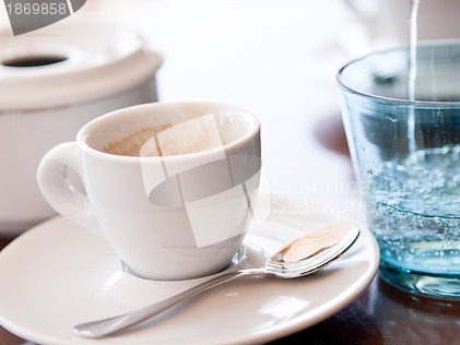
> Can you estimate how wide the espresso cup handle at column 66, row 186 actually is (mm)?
Roughly 16 mm.
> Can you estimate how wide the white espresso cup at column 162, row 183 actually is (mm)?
Roughly 61 mm.
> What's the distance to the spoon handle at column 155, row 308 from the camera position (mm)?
Roughly 381 mm.
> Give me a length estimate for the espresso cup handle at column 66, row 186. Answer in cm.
Roughly 3.5 cm.
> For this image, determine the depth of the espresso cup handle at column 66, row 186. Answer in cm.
Roughly 43.1 cm.
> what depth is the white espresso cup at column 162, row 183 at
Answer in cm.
Roughly 38.4 cm.
